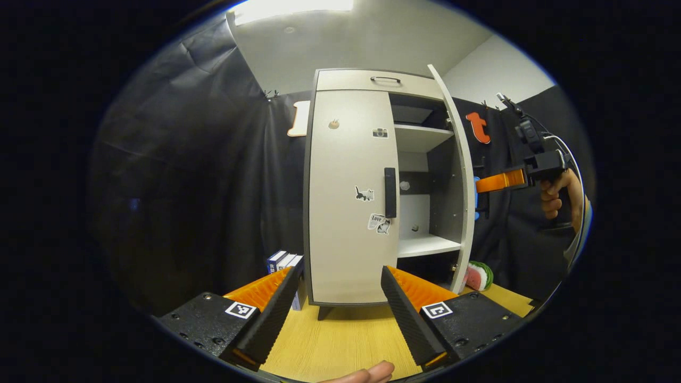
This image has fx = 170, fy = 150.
Tell me the distance between the spot at pixel x=465, y=182 and the pale grey cabinet at x=351, y=80. Tell me briefly.
=> Close to 0.530 metres.
Tell me the distance between the spot at pixel x=302, y=136 and the spot at pixel x=291, y=182. Tell me briefly.
=> Close to 0.293 metres.
Tell me the distance between the spot at pixel x=424, y=155 and the spot at pixel x=239, y=239. Tell me briefly.
=> Close to 0.961 metres.
Tell me the distance between the spot at pixel x=351, y=214 and the spot at pixel x=299, y=173. Tell me briefly.
=> Close to 0.530 metres.
Tell me the distance between the camera and the pale grey cabinet at x=351, y=80. Answer in a sentence.
=> The depth is 0.464 metres.
